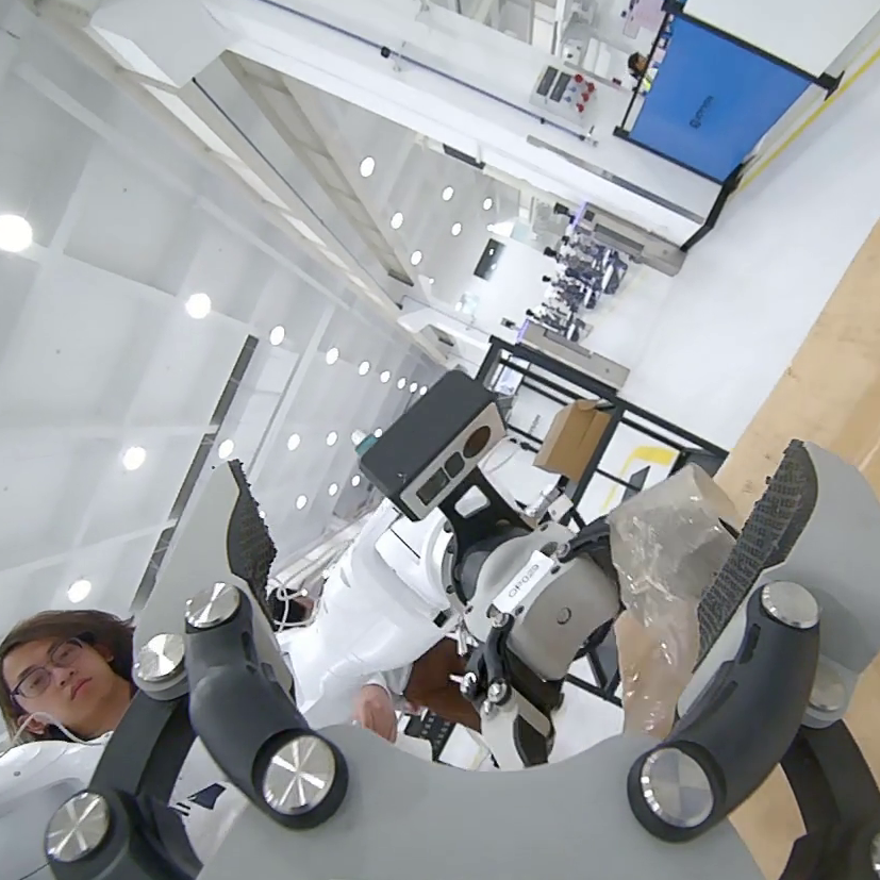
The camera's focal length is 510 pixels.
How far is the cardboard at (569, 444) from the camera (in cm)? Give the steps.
Real span: about 22.3 cm
Endpoints: (555, 473), (591, 401)
Span in the image = sqrt((591 - 555)^2 + (473 - 401)^2) = 80 px
Distance from the camera = focal length * real span / span in the image = 510 * 22.3 / 80 = 142.2 cm
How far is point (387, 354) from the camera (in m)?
6.388
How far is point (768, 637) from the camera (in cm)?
6.8
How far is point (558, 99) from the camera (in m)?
3.560
